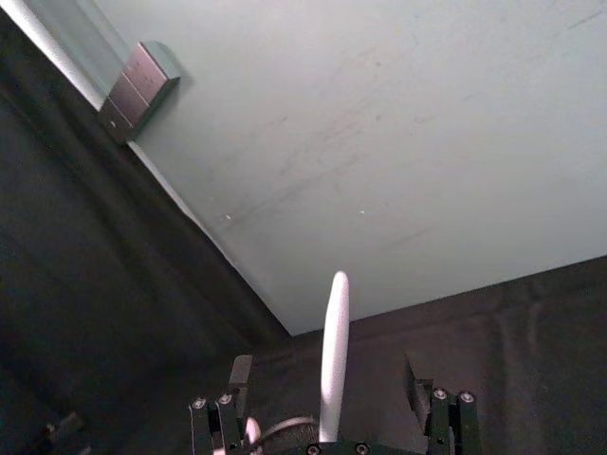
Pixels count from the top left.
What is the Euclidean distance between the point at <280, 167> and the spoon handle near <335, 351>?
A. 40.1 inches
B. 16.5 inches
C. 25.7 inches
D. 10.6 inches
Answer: C
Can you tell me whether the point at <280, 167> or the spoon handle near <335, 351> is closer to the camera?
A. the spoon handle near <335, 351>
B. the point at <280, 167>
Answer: A
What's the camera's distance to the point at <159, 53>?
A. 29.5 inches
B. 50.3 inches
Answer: A
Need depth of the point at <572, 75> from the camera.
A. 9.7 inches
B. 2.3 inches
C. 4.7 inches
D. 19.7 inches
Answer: D
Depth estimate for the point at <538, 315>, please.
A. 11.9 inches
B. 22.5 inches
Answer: A
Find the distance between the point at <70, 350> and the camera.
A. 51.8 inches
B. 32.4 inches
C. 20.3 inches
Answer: B
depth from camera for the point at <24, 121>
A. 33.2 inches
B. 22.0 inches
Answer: A
